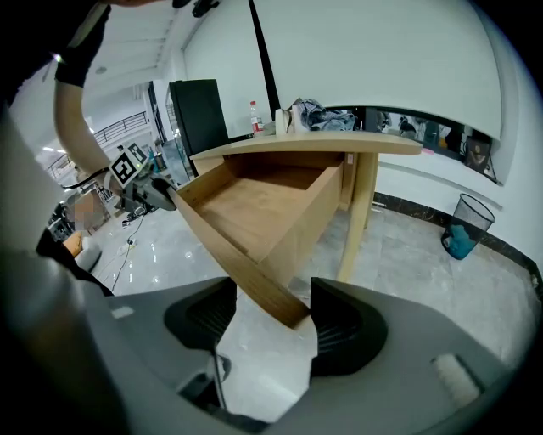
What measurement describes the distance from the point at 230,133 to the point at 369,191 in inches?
71.88

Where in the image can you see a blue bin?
[465, 224]

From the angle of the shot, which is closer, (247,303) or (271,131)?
(247,303)

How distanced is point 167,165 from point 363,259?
2.951m

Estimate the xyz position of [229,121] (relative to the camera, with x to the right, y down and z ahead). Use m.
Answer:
(-0.565, -1.205, 1.369)

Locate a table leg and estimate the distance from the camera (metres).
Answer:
[361,212], 0.228 metres

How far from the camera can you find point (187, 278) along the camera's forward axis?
494 mm

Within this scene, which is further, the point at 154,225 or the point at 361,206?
the point at 154,225

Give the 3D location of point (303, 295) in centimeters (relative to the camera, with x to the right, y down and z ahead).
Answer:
(10.1, 27.2, 39.1)

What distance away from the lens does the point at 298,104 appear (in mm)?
610

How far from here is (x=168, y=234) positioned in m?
0.803

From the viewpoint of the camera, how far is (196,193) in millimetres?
336

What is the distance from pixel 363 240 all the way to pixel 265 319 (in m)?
0.531

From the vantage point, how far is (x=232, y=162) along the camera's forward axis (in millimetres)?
387

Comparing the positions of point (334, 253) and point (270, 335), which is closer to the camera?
point (270, 335)

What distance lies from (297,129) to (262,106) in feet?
2.085

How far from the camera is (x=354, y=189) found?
21.6cm

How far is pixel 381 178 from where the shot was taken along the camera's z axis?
622 mm

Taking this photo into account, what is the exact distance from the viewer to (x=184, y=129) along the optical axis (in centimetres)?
72.3
